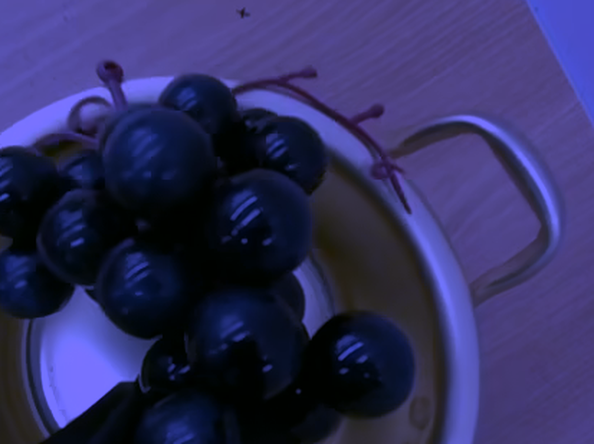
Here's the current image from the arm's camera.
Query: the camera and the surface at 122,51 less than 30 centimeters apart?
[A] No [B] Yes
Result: B
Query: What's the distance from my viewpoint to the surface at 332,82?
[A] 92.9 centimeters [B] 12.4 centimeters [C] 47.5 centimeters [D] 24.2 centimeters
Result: D
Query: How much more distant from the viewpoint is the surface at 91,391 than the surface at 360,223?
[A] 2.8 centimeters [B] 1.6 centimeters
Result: A
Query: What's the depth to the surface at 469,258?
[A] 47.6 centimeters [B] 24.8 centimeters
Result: B
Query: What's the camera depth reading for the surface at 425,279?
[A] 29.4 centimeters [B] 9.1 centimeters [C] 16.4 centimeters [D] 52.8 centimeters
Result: C
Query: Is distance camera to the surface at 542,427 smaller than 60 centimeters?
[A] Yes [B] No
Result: A
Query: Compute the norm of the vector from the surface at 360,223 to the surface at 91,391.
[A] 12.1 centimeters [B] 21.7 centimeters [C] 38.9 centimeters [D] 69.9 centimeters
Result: A
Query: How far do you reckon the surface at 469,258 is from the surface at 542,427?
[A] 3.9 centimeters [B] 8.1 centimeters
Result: B
